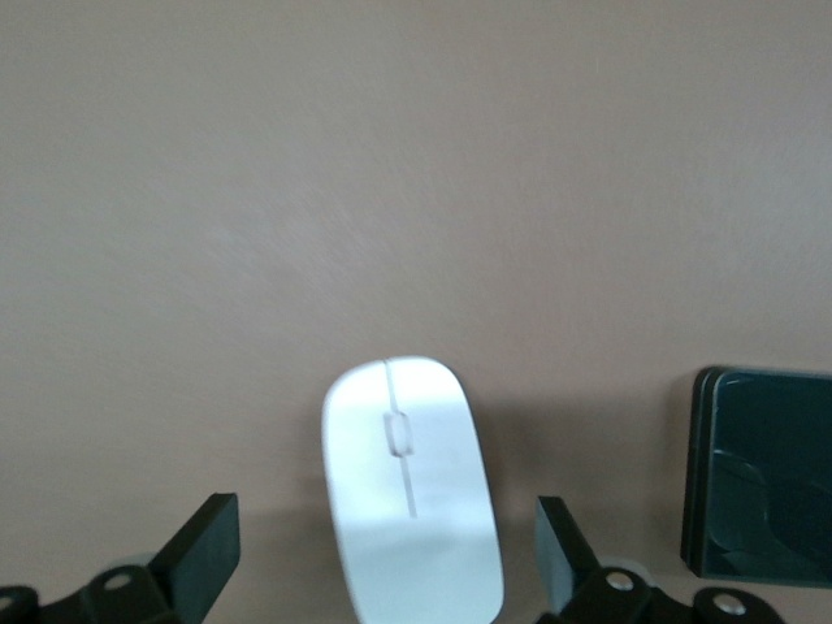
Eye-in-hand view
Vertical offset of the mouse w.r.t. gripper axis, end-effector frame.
Down 1.6 cm.
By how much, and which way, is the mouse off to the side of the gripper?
Right 0.8 cm.
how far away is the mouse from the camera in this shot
18.7 cm.
